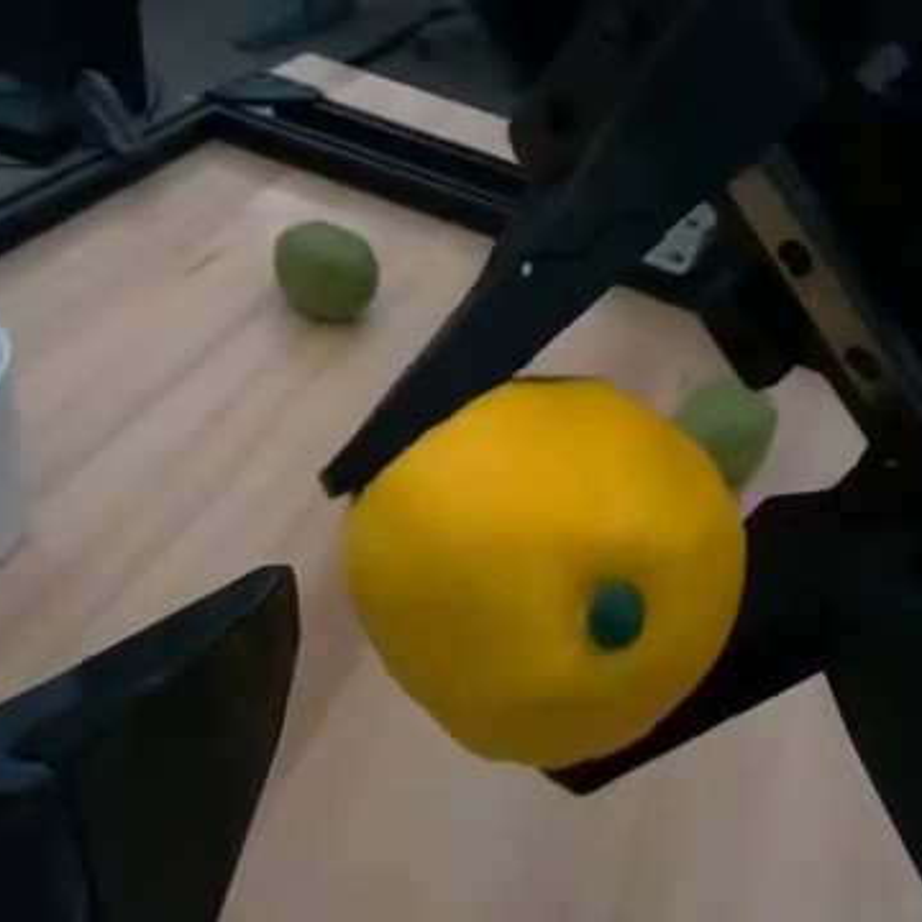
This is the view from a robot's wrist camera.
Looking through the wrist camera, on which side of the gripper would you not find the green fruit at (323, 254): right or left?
right
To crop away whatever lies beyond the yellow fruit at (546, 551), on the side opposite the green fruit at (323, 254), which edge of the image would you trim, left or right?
right
